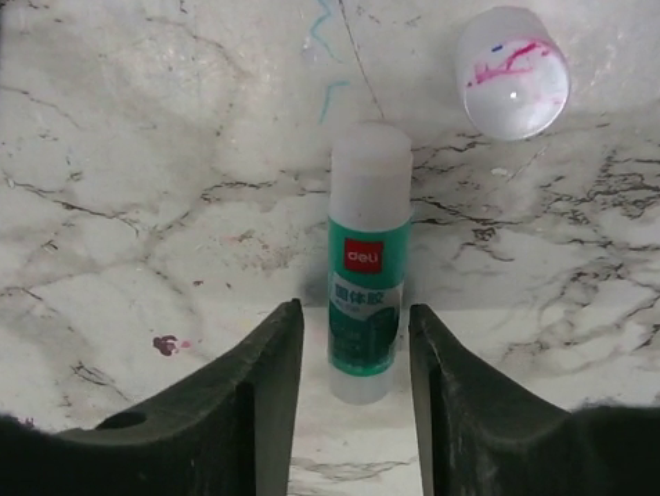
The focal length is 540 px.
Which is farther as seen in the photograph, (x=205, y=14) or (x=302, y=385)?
(x=302, y=385)

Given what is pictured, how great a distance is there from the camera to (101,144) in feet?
0.45

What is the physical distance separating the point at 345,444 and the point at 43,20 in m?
0.16

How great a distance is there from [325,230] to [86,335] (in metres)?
0.09

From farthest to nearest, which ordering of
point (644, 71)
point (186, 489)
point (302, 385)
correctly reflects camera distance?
point (302, 385) → point (644, 71) → point (186, 489)

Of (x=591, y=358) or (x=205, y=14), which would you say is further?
(x=591, y=358)

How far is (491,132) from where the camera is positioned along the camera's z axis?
10.0 centimetres

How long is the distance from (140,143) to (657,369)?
16.3cm

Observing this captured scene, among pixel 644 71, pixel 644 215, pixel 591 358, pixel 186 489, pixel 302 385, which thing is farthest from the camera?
pixel 302 385

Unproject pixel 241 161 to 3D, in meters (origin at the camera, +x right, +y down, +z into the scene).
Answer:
(-0.021, -0.021, 0.134)

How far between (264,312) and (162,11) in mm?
85

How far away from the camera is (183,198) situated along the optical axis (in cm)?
14.3

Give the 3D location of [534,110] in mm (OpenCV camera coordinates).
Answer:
(38, -25, 96)

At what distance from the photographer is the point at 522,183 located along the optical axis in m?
0.13

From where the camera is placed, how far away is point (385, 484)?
21.3 centimetres

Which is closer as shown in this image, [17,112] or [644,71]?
[644,71]

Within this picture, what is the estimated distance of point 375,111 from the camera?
12.2 centimetres

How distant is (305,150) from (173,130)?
1.23 inches

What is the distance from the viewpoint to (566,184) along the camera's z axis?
0.13m

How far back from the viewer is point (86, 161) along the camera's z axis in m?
0.14

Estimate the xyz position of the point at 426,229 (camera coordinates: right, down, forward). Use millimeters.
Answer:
(25, -5, 140)

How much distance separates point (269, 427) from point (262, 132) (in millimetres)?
67

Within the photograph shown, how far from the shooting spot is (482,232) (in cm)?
13.8
